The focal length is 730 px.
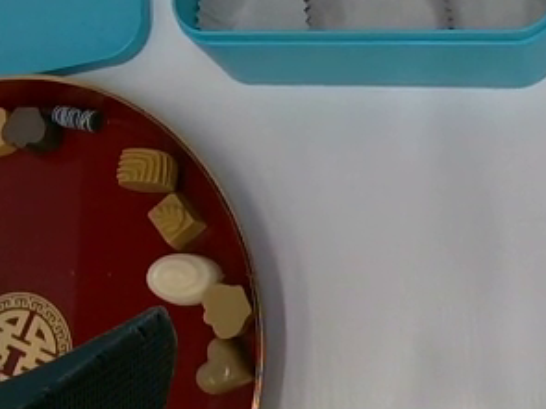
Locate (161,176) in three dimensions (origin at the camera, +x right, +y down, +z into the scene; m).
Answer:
(-0.055, -0.014, 0.384)

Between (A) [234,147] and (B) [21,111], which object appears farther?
(B) [21,111]

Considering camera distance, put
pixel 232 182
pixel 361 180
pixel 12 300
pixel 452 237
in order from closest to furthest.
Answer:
pixel 452 237 → pixel 361 180 → pixel 232 182 → pixel 12 300

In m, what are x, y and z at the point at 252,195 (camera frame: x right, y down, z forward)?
(-0.010, -0.005, 0.390)

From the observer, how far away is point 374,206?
1.200 ft

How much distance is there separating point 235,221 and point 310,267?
0.044 meters

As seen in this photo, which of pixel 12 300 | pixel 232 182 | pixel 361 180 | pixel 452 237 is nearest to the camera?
pixel 452 237

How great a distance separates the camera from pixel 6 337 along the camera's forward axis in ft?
1.378

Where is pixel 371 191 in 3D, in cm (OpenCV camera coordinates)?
(5.0, -0.7, 36.8)

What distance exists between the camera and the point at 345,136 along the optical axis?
0.379 metres

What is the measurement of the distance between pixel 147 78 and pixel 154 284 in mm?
120

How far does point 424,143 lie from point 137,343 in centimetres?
25.6

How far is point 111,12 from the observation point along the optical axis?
1.459 ft

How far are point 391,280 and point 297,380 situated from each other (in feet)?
0.225

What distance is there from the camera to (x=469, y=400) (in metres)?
0.330

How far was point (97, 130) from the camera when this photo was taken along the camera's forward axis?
426 millimetres

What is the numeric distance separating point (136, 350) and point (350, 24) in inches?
11.40

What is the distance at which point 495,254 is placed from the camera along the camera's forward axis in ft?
1.114

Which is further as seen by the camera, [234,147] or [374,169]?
[234,147]

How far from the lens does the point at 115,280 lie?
0.404 m

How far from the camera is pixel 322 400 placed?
35.4 centimetres

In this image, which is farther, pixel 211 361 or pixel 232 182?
pixel 232 182

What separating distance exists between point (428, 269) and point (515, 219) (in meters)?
0.049
